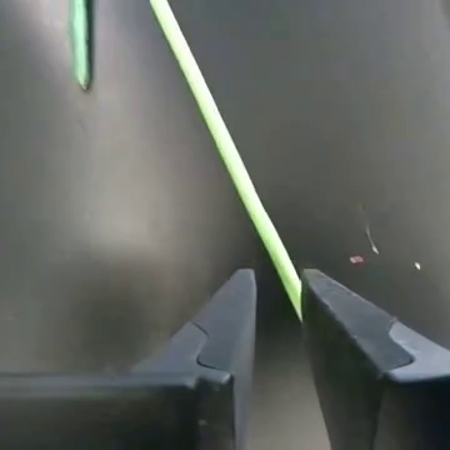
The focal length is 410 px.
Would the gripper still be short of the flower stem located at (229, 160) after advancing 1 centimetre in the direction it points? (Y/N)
Y
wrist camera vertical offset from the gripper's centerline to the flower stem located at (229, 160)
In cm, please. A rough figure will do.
up by 3 centimetres
